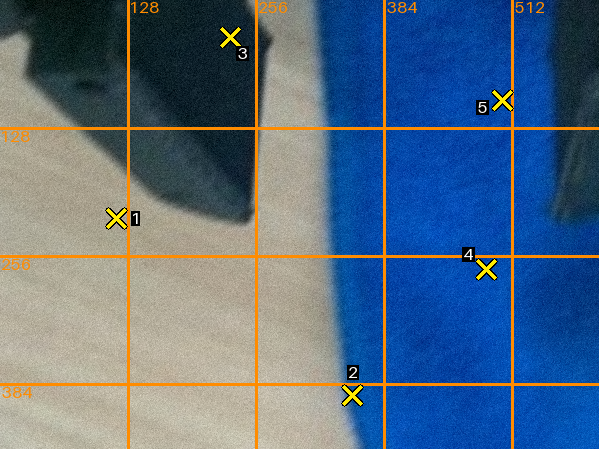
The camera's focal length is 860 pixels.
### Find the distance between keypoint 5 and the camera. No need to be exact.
11 centimetres

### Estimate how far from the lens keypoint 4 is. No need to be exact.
14 centimetres

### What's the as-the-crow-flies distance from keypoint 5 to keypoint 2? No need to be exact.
7 centimetres

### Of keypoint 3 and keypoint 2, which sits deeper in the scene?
keypoint 2

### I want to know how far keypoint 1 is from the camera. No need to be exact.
15 centimetres

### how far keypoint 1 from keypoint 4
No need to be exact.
6 centimetres

